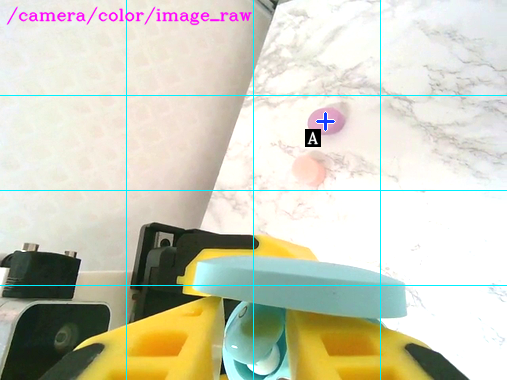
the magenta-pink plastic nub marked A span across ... 6 centimeters.
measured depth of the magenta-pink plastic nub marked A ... 50 centimeters.
